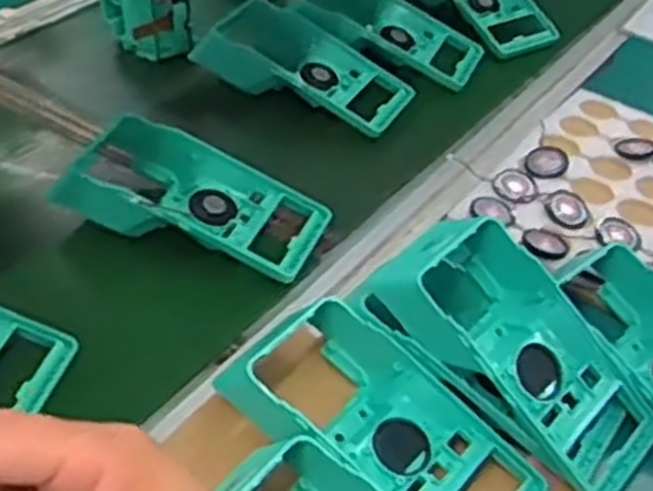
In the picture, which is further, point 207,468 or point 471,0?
point 471,0

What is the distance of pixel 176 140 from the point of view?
0.720 m

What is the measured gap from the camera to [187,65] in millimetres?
893

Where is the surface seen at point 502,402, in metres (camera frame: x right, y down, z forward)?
(0.103, 0.092, 0.530)

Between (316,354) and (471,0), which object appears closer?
(316,354)

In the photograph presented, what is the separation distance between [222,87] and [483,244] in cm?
38.1

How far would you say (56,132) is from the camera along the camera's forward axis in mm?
808

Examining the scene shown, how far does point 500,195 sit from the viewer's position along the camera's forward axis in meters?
0.723

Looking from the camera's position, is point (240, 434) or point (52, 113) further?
point (52, 113)

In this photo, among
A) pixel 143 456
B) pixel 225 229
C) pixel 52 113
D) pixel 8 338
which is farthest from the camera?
pixel 52 113

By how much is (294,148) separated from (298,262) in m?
0.186

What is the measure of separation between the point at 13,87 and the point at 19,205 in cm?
10.8

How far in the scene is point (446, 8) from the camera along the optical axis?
38.84 inches

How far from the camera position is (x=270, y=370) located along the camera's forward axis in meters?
0.593

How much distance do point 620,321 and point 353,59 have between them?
0.374 metres

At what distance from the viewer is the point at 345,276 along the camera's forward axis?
0.662 meters

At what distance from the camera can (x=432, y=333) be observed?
0.536m

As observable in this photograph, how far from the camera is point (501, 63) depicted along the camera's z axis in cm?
93.7

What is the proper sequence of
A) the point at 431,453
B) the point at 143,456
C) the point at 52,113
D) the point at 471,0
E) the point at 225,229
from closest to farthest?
the point at 143,456 → the point at 431,453 → the point at 225,229 → the point at 52,113 → the point at 471,0

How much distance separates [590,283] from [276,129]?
32.6 cm

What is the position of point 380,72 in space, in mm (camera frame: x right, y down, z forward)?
(51, -159, 859)

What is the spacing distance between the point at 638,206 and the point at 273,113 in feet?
1.095

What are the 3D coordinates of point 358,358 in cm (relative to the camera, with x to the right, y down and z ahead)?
(2.0, 7.0, 56.6)
